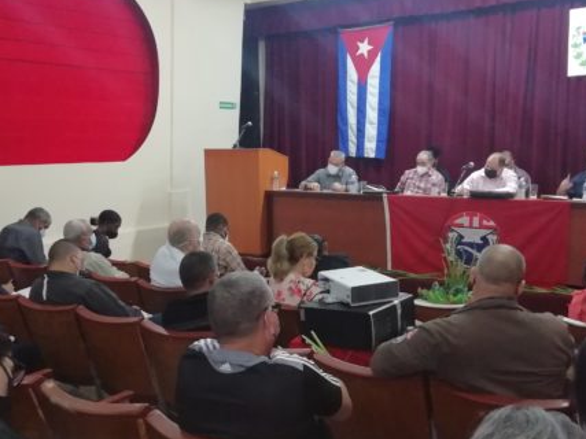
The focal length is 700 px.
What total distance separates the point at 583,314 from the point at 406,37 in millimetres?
5752

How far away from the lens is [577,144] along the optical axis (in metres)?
7.40

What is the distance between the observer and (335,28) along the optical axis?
886 centimetres

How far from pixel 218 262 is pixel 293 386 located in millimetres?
2891

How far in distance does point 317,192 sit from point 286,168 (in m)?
0.99

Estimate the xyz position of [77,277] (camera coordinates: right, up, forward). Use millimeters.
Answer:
(-1059, -287, 3371)

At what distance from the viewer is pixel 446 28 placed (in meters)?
8.12

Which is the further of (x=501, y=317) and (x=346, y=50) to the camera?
(x=346, y=50)

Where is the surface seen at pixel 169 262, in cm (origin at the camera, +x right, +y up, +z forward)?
(-77, -27, 430)

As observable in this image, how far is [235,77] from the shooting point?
29.4 ft

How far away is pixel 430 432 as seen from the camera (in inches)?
87.5

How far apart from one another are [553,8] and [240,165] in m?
3.60

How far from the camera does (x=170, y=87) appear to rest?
26.2 feet

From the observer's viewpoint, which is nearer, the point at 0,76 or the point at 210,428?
the point at 210,428

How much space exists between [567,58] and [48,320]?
614 cm

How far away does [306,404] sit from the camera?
1.76 metres

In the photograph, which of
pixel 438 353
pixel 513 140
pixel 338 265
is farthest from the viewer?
pixel 513 140

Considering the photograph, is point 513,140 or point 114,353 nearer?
point 114,353

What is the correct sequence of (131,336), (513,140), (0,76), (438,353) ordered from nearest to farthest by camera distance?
(438,353), (131,336), (0,76), (513,140)

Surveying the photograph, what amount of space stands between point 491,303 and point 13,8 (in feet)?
18.8

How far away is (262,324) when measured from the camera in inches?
76.9

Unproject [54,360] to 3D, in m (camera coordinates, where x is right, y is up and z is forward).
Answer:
(-1.14, -0.67, 3.26)

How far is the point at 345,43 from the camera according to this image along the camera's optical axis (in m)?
8.82
